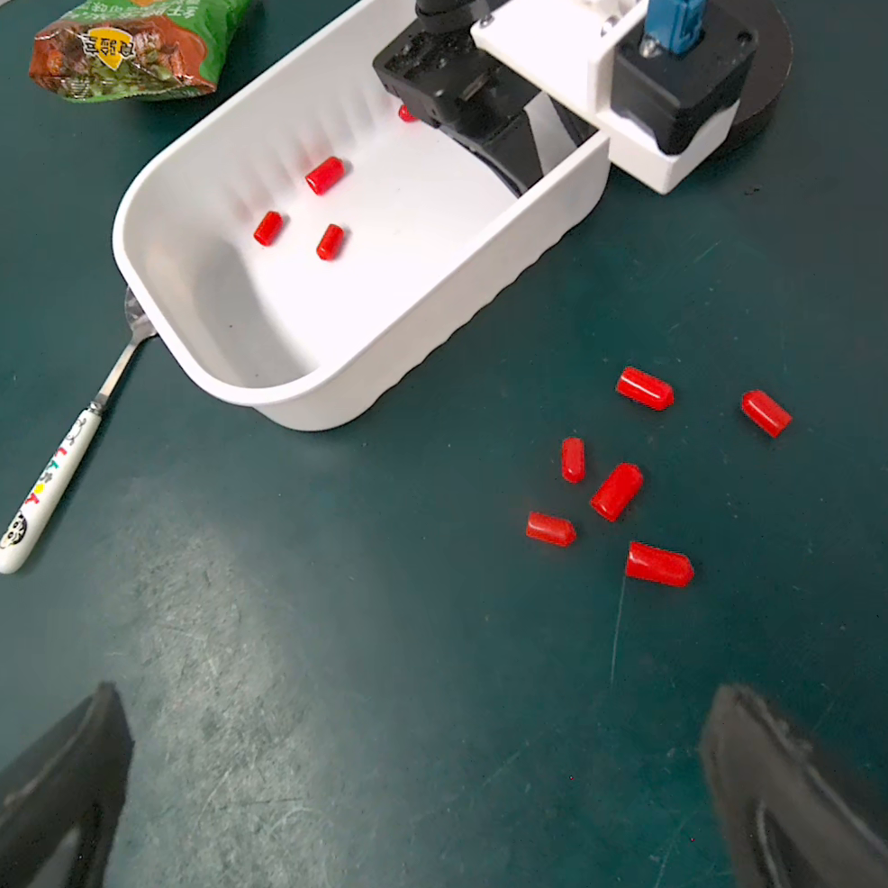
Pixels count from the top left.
left shift needed to align gripper with the snack bag at (147, 37)? Yes or no?
Answer: yes
Along the gripper's pointing direction, would the snack bag at (147, 37) lie beyond a 0.8 m advance? Yes or no?
Answer: no
up/down in my cam frame to face the snack bag at (147, 37)
Answer in a sentence.
Answer: In my own camera frame, to point at the snack bag at (147, 37) I have to go up.
